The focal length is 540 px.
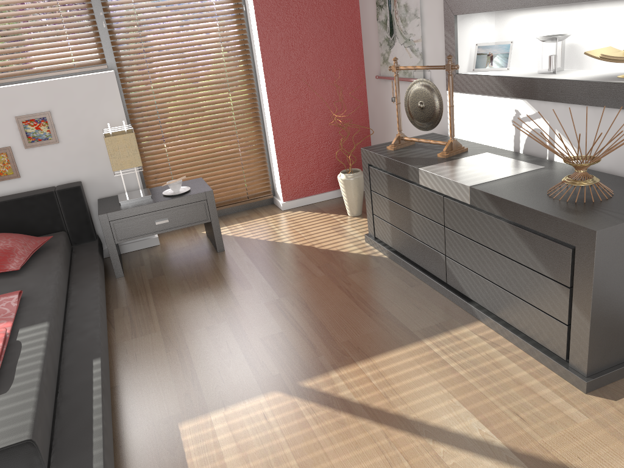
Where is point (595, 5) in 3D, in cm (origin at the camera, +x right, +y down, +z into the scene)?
(128, -103, 244)

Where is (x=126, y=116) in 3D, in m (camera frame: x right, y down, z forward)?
(-1.31, -0.83, 3.82)

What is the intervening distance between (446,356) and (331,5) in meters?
2.77

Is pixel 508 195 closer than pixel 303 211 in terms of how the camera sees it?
Yes

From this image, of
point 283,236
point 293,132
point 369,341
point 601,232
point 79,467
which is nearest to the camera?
point 79,467

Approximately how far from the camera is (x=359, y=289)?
9.31 feet

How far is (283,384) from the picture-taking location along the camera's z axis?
2.16 meters

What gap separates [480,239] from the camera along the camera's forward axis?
230 centimetres

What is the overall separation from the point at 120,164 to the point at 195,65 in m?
1.00

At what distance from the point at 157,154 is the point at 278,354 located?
87.5 inches

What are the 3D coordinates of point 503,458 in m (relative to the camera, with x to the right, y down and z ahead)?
(0.60, 0.70, 1.68)

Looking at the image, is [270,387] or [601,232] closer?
[601,232]

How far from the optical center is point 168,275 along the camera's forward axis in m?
3.33

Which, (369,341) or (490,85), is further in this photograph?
(490,85)

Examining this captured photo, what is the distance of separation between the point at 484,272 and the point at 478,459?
869mm

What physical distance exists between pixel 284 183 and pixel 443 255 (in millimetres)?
1847

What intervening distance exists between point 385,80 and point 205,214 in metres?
1.61

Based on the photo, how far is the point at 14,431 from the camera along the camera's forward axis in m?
1.61

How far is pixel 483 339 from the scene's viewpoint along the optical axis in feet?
7.50

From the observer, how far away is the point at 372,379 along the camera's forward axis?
2125 millimetres

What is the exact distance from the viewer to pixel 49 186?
350cm

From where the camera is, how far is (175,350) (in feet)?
8.24

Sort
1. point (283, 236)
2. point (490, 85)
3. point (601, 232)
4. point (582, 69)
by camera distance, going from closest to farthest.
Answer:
point (601, 232) < point (582, 69) < point (490, 85) < point (283, 236)
